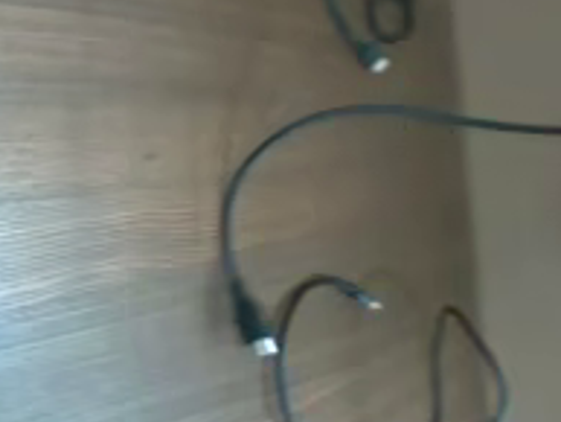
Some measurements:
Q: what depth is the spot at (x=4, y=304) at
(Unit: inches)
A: About 17.7 in
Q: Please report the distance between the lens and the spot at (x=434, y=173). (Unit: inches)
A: About 36.4 in
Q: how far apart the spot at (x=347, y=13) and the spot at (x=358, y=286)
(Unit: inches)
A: About 8.8 in
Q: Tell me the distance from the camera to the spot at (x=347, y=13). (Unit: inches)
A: About 30.9 in
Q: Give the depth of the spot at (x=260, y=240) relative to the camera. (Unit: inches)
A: About 25.8 in
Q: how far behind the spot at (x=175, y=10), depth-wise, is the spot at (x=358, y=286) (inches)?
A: About 7.6 in
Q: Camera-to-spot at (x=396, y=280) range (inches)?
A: About 33.1 in
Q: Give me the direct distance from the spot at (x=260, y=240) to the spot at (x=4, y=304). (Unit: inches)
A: About 9.4 in
